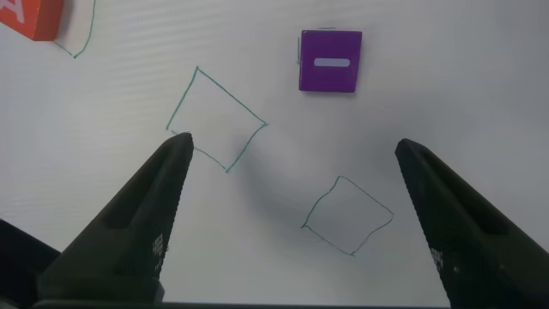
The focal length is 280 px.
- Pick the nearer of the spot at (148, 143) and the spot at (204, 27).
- the spot at (204, 27)
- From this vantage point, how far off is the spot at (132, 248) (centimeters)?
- 7.1 centimetres
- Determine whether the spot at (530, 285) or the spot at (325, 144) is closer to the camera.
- the spot at (530, 285)
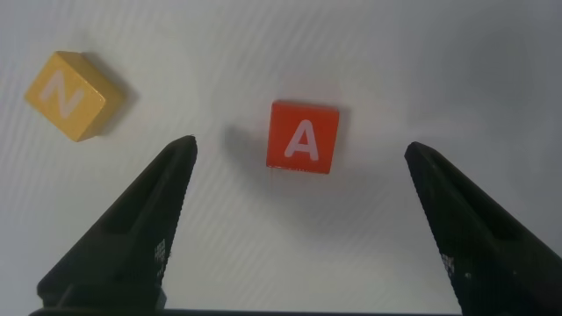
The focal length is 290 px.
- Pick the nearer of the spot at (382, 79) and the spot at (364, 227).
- the spot at (382, 79)
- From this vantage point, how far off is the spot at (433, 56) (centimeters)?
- 13.0 centimetres
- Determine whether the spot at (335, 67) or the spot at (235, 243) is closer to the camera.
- the spot at (335, 67)
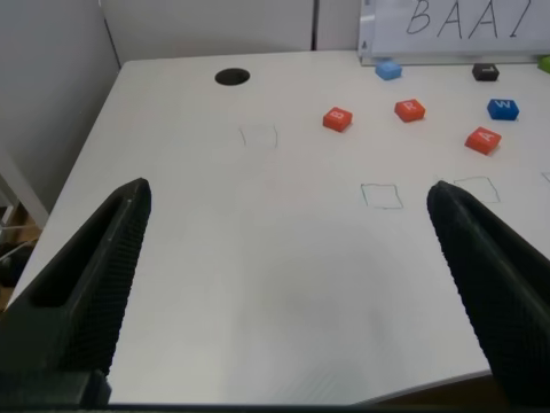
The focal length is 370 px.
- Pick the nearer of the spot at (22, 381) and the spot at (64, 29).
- the spot at (22, 381)
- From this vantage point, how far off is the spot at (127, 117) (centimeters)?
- 54.4 centimetres
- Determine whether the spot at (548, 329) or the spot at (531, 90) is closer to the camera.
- the spot at (548, 329)
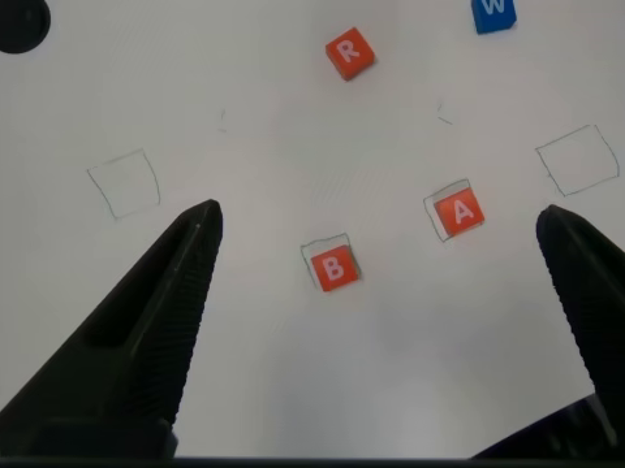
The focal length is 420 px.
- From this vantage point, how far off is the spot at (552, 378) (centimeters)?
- 33.2 centimetres
